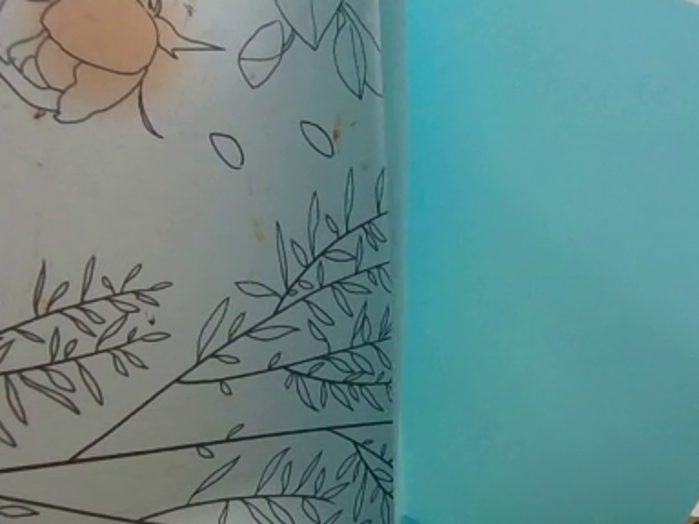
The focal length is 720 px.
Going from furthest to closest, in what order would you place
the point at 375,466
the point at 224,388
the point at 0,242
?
the point at 375,466 > the point at 224,388 > the point at 0,242

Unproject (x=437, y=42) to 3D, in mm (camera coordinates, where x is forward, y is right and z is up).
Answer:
(109, 13, 33)

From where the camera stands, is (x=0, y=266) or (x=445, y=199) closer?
(x=0, y=266)

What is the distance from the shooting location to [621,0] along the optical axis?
0.365 ft

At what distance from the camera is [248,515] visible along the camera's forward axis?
0.353 ft

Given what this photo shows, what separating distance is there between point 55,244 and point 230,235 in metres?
0.024

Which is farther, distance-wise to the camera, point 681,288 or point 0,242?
point 681,288

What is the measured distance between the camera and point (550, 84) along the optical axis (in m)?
0.111

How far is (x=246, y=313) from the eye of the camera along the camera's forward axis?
10.4 cm

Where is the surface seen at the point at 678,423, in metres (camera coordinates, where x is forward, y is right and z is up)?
(0.123, 0.058, -0.029)

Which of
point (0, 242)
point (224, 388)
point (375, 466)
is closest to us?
point (0, 242)

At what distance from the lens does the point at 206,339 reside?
0.100m

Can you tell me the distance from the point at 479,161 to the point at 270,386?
47 mm

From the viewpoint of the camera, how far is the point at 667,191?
0.114 m

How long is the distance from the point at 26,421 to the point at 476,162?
7.3 cm

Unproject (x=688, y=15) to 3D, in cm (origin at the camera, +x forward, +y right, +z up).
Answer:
(11.2, 5.3, 3.9)

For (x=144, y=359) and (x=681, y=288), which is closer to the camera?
(x=144, y=359)

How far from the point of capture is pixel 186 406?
9.9 cm

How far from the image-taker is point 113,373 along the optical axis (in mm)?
91

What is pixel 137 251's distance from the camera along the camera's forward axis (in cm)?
9.2

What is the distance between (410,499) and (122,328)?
0.196ft

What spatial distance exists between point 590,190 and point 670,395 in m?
0.040
